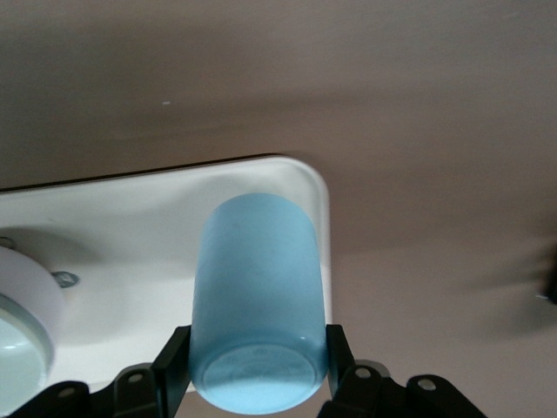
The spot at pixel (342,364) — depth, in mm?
121
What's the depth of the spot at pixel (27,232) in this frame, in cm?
22.8
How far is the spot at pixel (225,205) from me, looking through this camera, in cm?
18.7
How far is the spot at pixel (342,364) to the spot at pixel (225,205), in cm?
10.3
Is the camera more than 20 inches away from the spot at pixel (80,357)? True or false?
false
